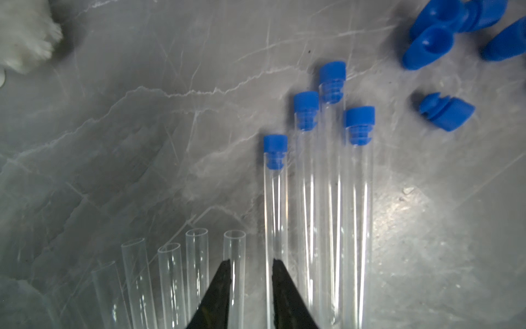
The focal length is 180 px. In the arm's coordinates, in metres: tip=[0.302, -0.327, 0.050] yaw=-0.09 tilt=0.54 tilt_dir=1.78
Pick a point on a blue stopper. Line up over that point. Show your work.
Blue stopper: pixel (446, 111)
Going straight down, the gripper lands at: (265, 243)
Offset right in the image ~ 0.101 m
Offset up in the image ~ 0.078 m
Image right, in the arm's axes = (cos(yaw), sin(yaw)) = (cos(-0.09), sin(-0.09)) = (0.996, -0.090)
Image up, in the arm's axes = (-sin(yaw), cos(yaw)) = (0.090, 0.996)
Move = offset right * image right + offset up * image up = 0.101 * (0.996, -0.090) + 0.078 * (0.090, 0.996) = (0.108, 0.069) m
New position = tip + move = (0.302, -0.327) + (0.108, 0.069) = (0.410, -0.258) m
Distance to move = sqrt(0.108**2 + 0.069**2) = 0.128 m
Lined up before moving (within 0.02 m)? 0.128 >= 0.02, so no
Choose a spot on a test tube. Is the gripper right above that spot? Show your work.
Test tube: pixel (134, 248)
Going straight down, the gripper lands at: (265, 243)
Offset right in the image ~ -0.106 m
Offset up in the image ~ -0.010 m
Image right, in the arm's axes = (cos(yaw), sin(yaw)) = (cos(-0.09), sin(-0.09)) = (0.996, -0.090)
Image up, in the arm's axes = (-sin(yaw), cos(yaw)) = (0.090, 0.996)
Move = offset right * image right + offset up * image up = -0.106 * (0.996, -0.090) + (-0.010) * (0.090, 0.996) = (-0.106, 0.000) m
New position = tip + move = (0.302, -0.327) + (-0.106, 0.000) = (0.196, -0.327) m
Distance to move = sqrt((-0.106)**2 + 0.000**2) = 0.106 m
Lined up (within 0.02 m)? 0.106 >= 0.02, so no
